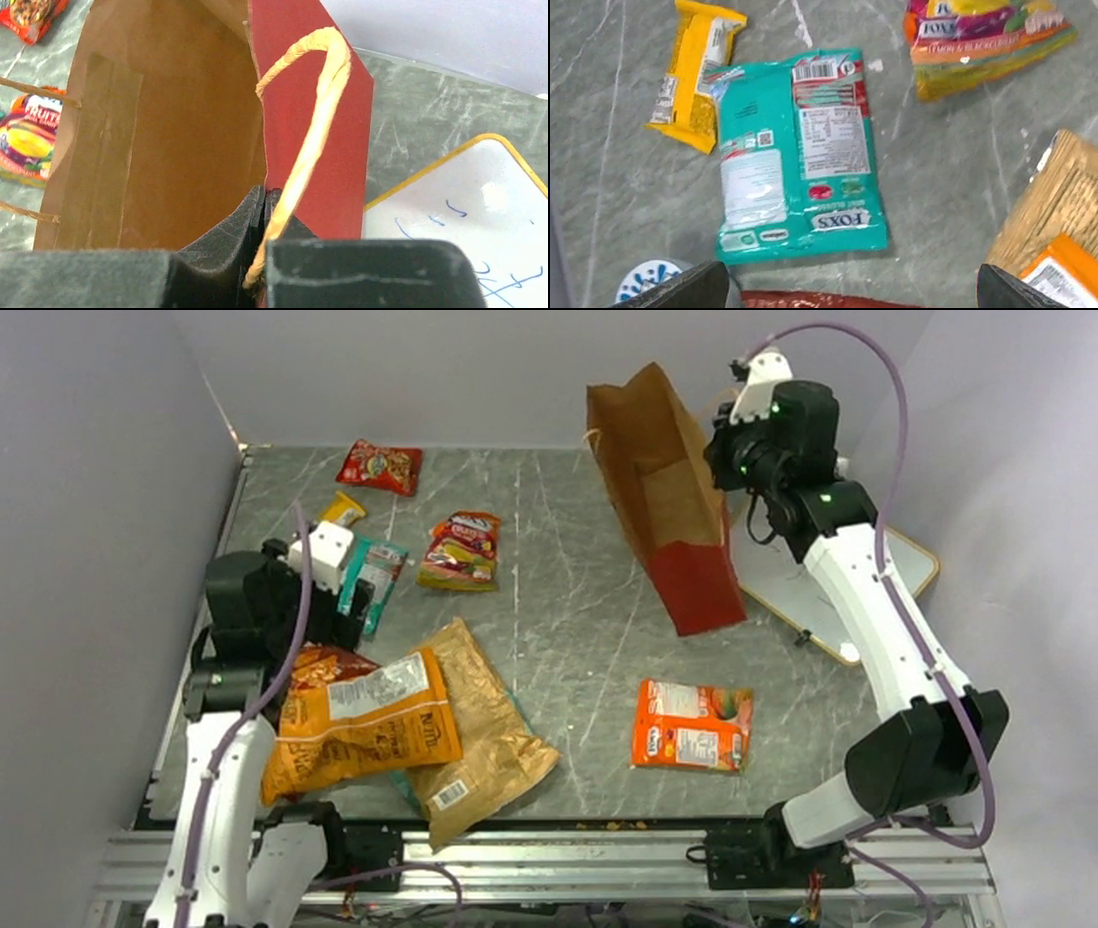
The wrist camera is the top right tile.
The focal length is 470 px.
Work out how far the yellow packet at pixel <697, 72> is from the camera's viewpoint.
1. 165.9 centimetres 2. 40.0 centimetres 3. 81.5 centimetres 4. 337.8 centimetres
2
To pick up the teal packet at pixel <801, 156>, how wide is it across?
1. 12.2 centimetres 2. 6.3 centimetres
1
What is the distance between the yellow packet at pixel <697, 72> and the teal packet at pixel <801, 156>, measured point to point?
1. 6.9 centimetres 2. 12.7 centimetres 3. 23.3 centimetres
2
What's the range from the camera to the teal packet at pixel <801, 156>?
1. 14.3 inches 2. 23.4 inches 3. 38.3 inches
1
